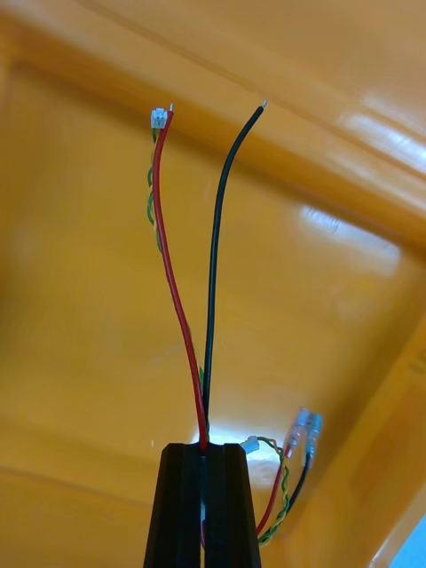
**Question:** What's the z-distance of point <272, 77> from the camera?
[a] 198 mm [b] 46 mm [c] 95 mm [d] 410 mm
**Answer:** a

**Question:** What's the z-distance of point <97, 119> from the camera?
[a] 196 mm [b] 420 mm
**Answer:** a

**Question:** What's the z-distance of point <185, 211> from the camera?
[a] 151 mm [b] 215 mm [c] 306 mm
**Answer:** b

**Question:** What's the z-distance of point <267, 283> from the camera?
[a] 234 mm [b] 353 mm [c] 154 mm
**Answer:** a

